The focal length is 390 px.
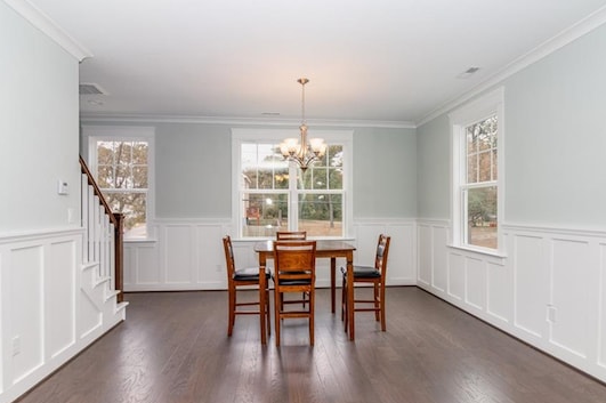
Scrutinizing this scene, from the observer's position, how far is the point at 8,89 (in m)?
2.39

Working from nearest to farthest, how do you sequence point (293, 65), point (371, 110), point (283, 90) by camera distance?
point (293, 65), point (283, 90), point (371, 110)

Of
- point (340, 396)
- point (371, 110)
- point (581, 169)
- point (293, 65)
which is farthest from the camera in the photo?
point (371, 110)

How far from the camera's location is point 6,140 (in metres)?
2.36

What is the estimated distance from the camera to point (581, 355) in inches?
111

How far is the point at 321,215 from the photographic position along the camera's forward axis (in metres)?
5.91

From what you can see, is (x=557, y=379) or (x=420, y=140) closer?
(x=557, y=379)

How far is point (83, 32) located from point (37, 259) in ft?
5.62

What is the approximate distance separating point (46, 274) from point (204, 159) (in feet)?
10.5

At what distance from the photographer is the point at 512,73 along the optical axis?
366cm

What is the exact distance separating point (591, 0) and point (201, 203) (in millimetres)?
4714

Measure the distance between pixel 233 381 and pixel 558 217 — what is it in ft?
9.08

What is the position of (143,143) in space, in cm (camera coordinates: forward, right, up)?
(559, -230, 83)

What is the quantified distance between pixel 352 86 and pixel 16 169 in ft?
10.3

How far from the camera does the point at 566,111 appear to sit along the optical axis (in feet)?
9.97

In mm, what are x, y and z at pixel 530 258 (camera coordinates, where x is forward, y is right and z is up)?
(3398, 1978, -499)

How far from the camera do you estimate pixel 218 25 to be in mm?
2846

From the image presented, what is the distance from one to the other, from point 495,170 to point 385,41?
1919 mm

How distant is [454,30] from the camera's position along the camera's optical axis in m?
2.95

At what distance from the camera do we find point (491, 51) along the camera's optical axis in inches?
132

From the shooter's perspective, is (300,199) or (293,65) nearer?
(293,65)

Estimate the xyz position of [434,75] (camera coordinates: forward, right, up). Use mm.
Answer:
(3970, 1316, 1258)
